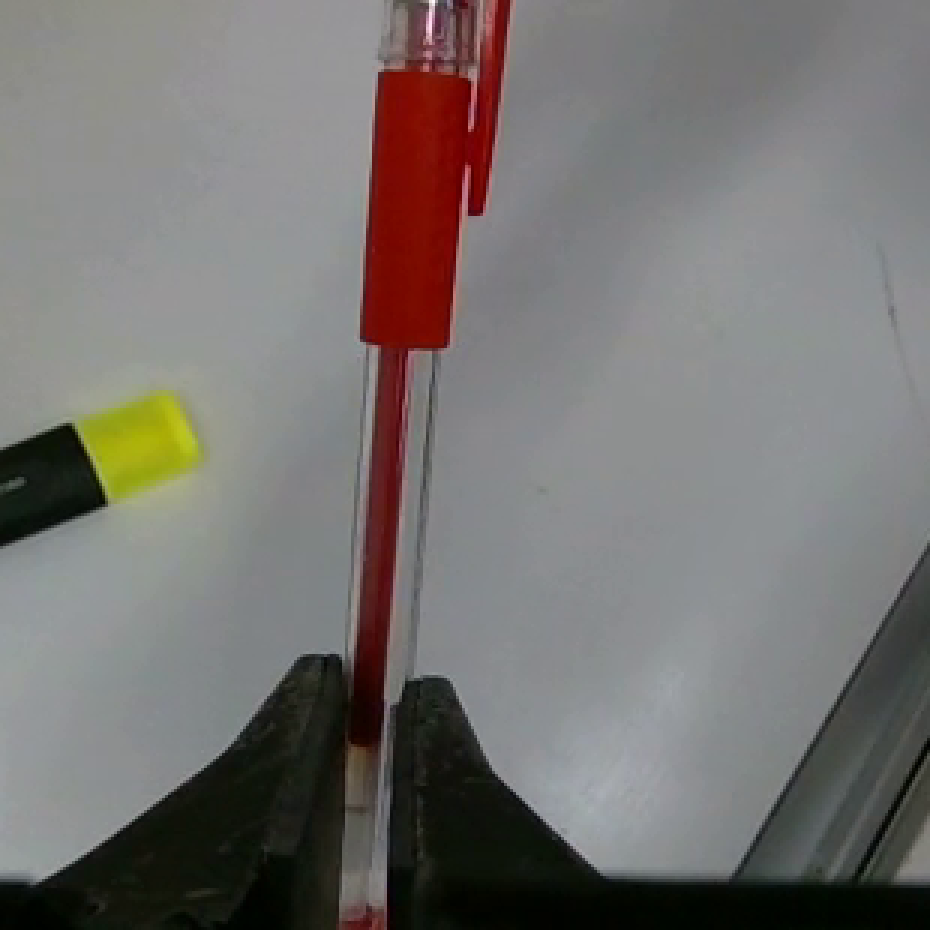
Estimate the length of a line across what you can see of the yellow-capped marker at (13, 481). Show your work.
Real span ≈ 2.5 cm
Edges: (2, 451), (33, 532)
Apparent span = √((33 − 2)² + (532 − 451)²) = 87 px
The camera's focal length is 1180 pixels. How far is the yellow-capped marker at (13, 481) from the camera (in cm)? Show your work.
Distance = focal length × real span / apparent span = 1180 × 2.5 / 87 = 33.9 cm
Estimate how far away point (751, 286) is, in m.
0.457
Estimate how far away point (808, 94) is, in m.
0.485
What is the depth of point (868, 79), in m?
0.497
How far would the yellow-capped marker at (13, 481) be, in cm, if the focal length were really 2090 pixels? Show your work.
Distance = focal length × real span / apparent span = 2090 × 2.5 / 87 = 60.1 cm
